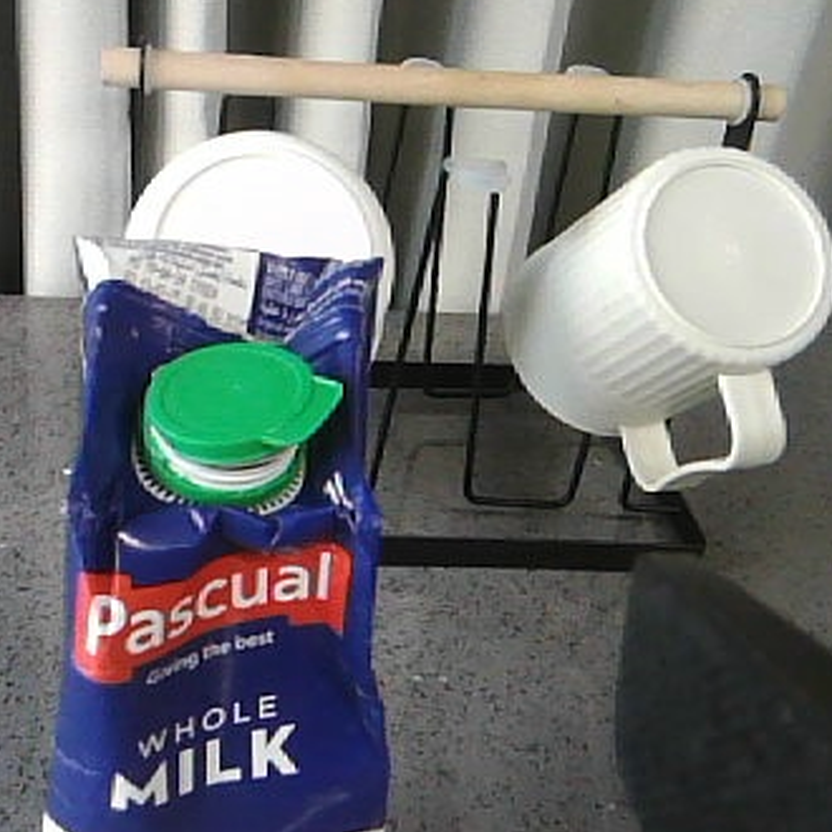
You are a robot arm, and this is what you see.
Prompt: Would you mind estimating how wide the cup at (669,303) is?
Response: 4.4 inches

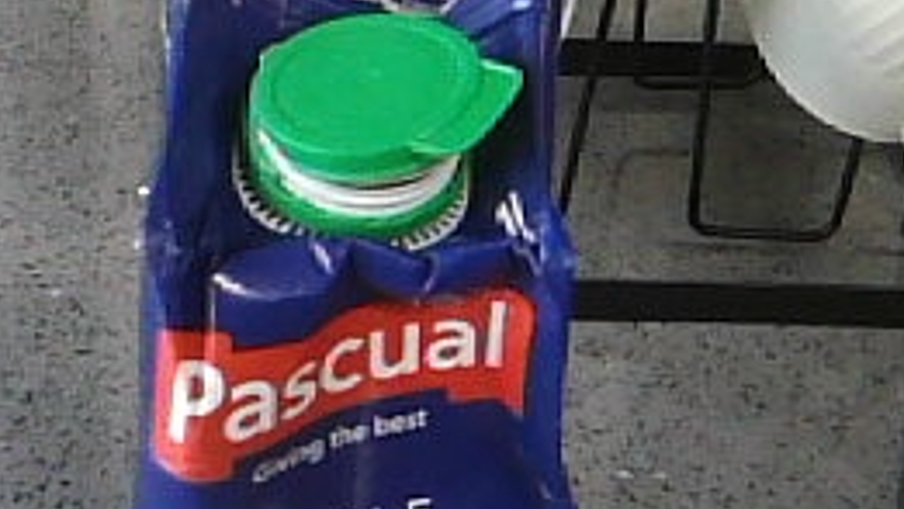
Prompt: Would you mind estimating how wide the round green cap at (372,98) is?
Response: 1.3 inches

